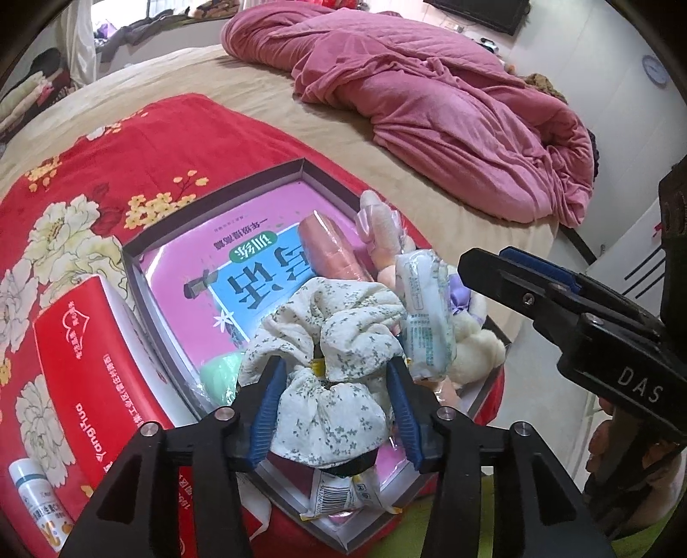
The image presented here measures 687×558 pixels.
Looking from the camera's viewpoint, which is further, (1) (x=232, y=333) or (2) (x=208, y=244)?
(2) (x=208, y=244)

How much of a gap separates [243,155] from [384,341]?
1.074 ft

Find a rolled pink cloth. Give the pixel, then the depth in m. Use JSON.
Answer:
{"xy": [331, 245], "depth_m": 0.163}

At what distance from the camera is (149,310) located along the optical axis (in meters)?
0.177

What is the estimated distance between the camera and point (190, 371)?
6.84 inches

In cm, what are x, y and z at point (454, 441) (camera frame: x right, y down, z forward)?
(3.3, 4.2, 6.2)

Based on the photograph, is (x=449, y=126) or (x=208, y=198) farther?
(x=449, y=126)

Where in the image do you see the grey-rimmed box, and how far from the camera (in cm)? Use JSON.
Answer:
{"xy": [223, 189], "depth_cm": 23.4}

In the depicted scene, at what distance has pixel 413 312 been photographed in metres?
0.140

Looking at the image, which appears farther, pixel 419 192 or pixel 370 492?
pixel 419 192

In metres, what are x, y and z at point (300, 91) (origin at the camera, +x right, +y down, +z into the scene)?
(-0.085, -0.448, 0.456)

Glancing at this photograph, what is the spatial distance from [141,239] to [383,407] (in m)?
0.240

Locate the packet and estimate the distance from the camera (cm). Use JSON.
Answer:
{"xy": [425, 309], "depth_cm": 13.8}

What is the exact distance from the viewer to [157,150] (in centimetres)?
29.3

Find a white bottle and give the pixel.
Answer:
[34,494]

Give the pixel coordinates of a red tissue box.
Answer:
(82, 365)

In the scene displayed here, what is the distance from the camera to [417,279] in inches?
5.54

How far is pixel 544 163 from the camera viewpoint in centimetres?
39.8

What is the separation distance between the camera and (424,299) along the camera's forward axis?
5.47 inches

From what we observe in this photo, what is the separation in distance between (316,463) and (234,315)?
0.144 metres

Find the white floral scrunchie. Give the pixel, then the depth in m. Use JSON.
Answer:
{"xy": [331, 374], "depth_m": 0.110}

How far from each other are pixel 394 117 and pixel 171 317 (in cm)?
40.4

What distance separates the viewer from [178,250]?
216mm
